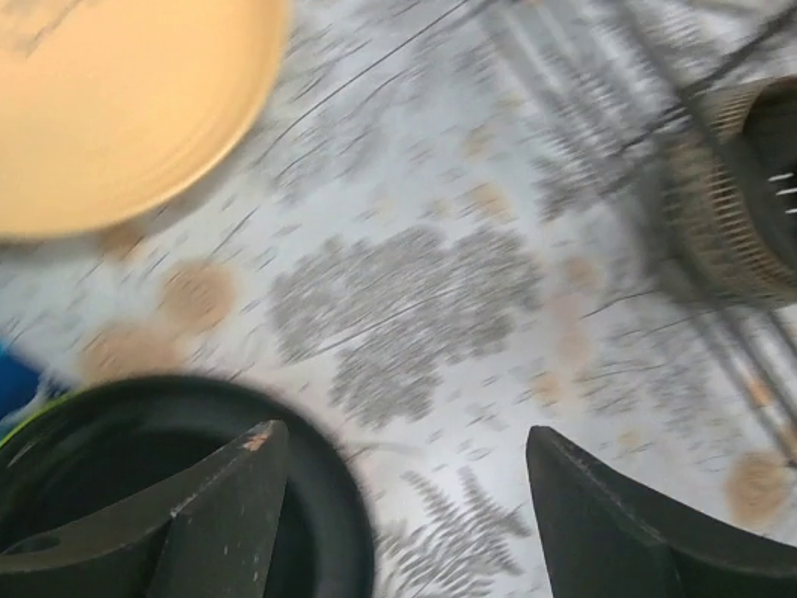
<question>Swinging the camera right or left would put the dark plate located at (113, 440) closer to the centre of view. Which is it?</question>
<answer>left</answer>
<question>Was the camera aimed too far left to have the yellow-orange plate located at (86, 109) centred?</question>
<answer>no</answer>
